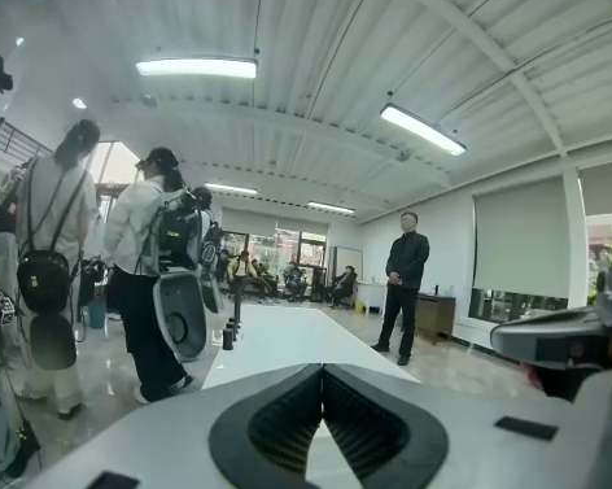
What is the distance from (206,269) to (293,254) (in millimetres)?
3225

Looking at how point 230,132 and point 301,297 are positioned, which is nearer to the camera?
point 230,132

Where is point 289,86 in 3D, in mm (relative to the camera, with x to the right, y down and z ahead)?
(-205, -1814, 1942)

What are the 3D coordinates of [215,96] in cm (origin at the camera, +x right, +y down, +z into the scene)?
(-116.4, -191.2, 212.3)

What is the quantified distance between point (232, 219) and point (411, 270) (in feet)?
13.294

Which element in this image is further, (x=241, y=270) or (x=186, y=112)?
(x=241, y=270)

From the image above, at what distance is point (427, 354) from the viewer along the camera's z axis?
207.8cm

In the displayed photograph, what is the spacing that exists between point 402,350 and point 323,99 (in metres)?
3.101

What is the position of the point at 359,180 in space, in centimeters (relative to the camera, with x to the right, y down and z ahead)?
(112.5, -136.7, 399.3)

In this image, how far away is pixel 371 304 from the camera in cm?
447.1

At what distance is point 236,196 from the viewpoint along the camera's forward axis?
4652 millimetres

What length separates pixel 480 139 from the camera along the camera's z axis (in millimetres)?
1943

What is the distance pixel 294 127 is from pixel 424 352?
3.525 meters

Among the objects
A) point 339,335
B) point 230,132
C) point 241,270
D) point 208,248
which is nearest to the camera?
point 339,335

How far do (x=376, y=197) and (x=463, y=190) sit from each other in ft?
6.736

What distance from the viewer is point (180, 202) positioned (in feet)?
3.170

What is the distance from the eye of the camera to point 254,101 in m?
2.224

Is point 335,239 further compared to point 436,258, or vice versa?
point 335,239

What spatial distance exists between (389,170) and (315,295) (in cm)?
337.2

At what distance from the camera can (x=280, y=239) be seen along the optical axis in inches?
188.97

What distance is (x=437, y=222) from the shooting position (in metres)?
3.445

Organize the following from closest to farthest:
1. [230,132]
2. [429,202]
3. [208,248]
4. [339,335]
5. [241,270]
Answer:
[339,335] < [208,248] < [230,132] < [429,202] < [241,270]

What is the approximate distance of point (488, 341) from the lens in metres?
2.070
